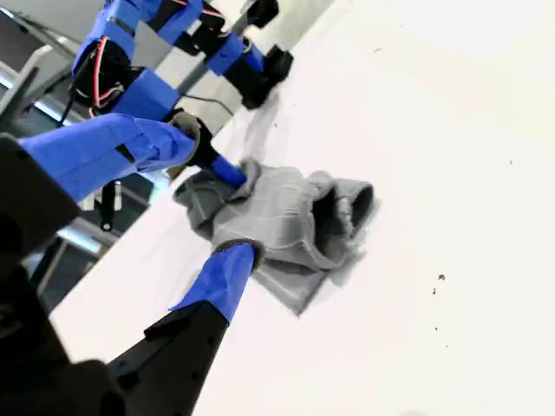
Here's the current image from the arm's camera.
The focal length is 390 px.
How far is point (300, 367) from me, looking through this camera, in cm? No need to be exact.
24 cm
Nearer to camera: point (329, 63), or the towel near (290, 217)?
the towel near (290, 217)
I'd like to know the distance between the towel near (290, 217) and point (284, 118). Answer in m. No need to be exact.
0.21 m
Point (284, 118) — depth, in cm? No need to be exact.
43 cm
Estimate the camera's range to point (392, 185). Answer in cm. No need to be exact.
26 cm
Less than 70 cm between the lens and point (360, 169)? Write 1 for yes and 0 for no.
1
